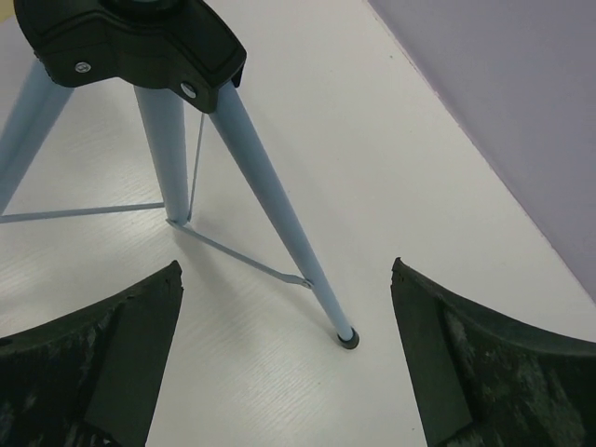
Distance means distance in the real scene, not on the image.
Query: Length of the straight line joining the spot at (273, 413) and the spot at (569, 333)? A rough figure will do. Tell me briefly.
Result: Roughly 37cm.
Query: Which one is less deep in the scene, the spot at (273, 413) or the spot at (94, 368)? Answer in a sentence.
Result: The spot at (94, 368) is closer.
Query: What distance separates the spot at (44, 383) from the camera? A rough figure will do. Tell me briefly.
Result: 7cm.
